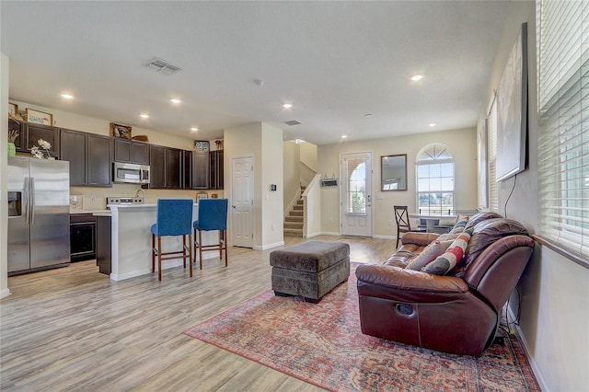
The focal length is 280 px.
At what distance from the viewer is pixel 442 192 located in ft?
22.1

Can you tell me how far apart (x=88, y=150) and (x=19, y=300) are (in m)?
3.07

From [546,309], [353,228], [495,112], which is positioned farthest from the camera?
[353,228]

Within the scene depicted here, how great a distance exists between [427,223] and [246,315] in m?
3.86

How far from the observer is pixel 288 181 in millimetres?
9203

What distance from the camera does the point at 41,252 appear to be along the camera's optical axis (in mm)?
4227

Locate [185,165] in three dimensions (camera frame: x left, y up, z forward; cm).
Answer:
(268, 76, 689)

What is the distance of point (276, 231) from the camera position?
6.29 metres

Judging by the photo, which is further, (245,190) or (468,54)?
(245,190)

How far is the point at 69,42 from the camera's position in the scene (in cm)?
285

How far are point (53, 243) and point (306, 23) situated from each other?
15.9 ft

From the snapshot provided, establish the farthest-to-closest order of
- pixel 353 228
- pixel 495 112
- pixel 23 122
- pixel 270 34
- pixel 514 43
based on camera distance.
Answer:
pixel 353 228 > pixel 23 122 > pixel 495 112 > pixel 270 34 > pixel 514 43

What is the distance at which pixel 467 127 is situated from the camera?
6395 millimetres

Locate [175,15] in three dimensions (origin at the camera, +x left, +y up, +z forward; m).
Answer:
(1.03, 1.56, 2.43)

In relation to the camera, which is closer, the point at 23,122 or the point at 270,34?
the point at 270,34

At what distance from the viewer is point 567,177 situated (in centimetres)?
143

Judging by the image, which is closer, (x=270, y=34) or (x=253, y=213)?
(x=270, y=34)

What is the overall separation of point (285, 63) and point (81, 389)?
335 centimetres

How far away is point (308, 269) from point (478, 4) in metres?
2.77

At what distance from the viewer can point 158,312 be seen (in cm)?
268

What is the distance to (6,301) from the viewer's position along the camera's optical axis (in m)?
3.01

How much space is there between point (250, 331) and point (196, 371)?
57 cm

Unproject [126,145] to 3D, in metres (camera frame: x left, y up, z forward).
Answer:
(3.46, 1.03, 5.79)
